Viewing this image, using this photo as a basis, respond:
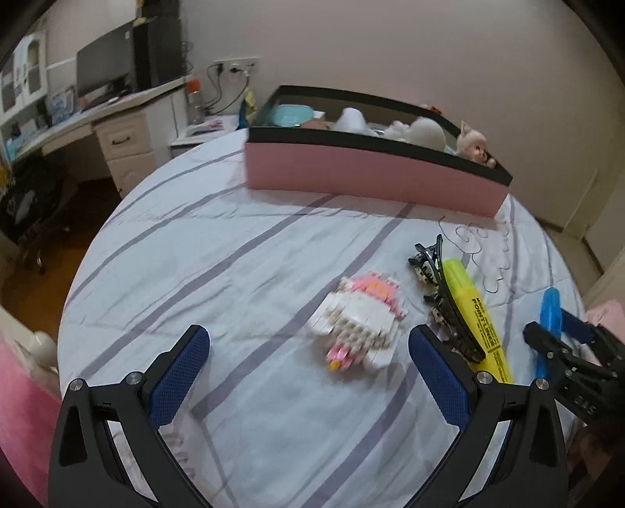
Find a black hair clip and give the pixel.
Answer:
(441,297)

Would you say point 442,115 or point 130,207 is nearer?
point 130,207

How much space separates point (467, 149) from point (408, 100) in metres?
1.22

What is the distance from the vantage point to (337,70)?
972 mm

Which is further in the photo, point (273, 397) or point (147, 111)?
point (147, 111)

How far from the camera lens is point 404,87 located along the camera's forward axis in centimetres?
101.0

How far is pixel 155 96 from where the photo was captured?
2.265 ft

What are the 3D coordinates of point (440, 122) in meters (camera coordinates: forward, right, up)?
(0.314, 0.228, 0.228)

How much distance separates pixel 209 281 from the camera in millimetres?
136

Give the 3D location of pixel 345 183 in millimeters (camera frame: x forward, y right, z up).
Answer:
(202, 35, 64)

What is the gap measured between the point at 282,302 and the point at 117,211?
0.19 m

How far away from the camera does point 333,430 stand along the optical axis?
88 mm

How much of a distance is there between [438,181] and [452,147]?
0.17 m

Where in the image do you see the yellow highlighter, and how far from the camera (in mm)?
(478, 321), 118 mm

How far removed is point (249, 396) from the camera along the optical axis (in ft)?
0.32

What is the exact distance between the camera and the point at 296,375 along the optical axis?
0.11 meters

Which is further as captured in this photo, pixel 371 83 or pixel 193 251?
pixel 371 83

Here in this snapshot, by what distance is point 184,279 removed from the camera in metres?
0.14

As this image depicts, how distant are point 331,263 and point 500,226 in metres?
0.22
